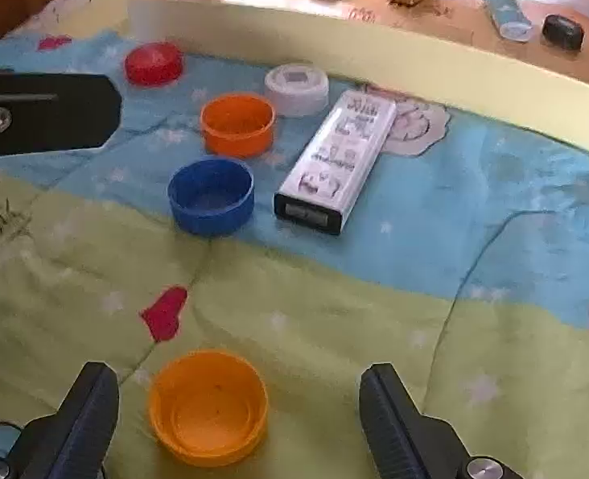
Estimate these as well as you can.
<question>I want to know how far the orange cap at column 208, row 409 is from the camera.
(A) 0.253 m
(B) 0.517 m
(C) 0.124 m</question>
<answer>C</answer>
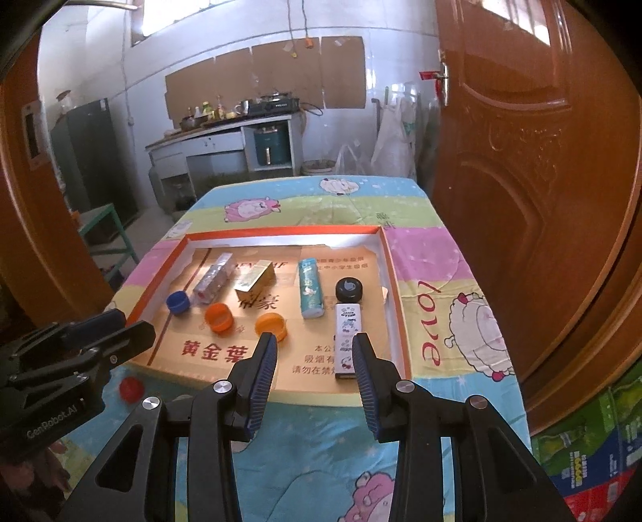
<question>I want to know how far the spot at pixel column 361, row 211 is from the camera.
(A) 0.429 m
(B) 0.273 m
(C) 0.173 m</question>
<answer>A</answer>
